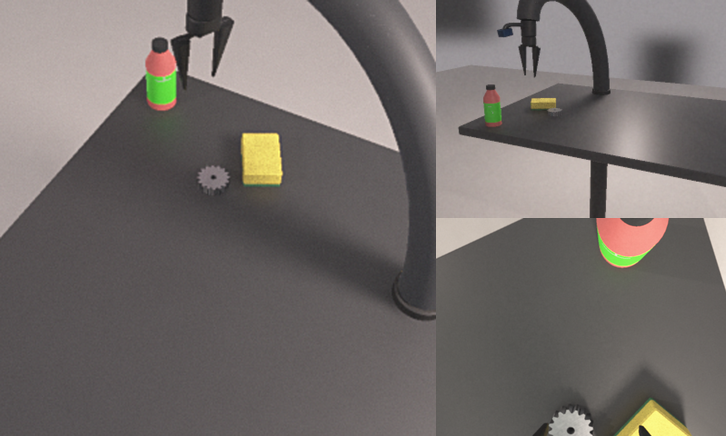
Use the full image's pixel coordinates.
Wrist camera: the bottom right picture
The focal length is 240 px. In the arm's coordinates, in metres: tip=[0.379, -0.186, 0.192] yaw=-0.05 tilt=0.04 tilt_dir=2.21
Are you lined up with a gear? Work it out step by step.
Gear: pixel (575, 421)
Spot straight below the gripper: (598, 361)
Gap right in the image ≈ -0.027 m
Gap up in the image ≈ -0.072 m
Image right, in the arm's axes = (cos(yaw), sin(yaw)) = (cos(-0.05), sin(-0.05)) = (0.999, -0.050)
Image up, in the arm's axes = (-sin(yaw), cos(yaw)) = (0.050, 0.999)
Move = gap right × image right + gap up × image up = -0.027 × (0.999, -0.050) + (-0.072) × (0.050, 0.999) = (-0.031, -0.071) m
Target = tip + move = (0.379, -0.186) + (-0.031, -0.071) = (0.348, -0.257) m
Length of the move = √((-0.031)² + (-0.071)²) = 0.077 m
Lined up (within 0.02 m)? 0.077 ≥ 0.02, so no
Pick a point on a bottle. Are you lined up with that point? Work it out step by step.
Bottle: pixel (629, 238)
Spot straight below the gripper: (598, 361)
Gap right in the image ≈ 0.019 m
Gap up in the image ≈ 0.122 m
Image right, in the arm's axes = (cos(yaw), sin(yaw)) = (cos(-0.05), sin(-0.05)) = (0.999, -0.050)
Image up, in the arm's axes = (-sin(yaw), cos(yaw)) = (0.050, 0.999)
Move = gap right × image right + gap up × image up = 0.019 × (0.999, -0.050) + 0.122 × (0.050, 0.999) = (0.025, 0.121) m
Target = tip + move = (0.379, -0.186) + (0.025, 0.121) = (0.404, -0.065) m
Length of the move = √(0.025² + 0.121²) = 0.124 m
Lined up (within 0.02 m)? 0.124 ≥ 0.02, so no
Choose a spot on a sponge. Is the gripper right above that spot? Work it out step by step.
Sponge: pixel (659, 428)
Spot straight below the gripper: (598, 361)
Gap right in the image ≈ 0.074 m
Gap up in the image ≈ -0.068 m
Image right, in the arm's axes = (cos(yaw), sin(yaw)) = (cos(-0.05), sin(-0.05)) = (0.999, -0.050)
Image up, in the arm's axes = (-sin(yaw), cos(yaw)) = (0.050, 0.999)
Move = gap right × image right + gap up × image up = 0.074 × (0.999, -0.050) + (-0.068) × (0.050, 0.999) = (0.071, -0.072) m
Target = tip + move = (0.379, -0.186) + (0.071, -0.072) = (0.450, -0.258) m
Length of the move = √(0.071² + (-0.072)²) = 0.101 m
Lined up (within 0.02 m)? 0.101 ≥ 0.02, so no
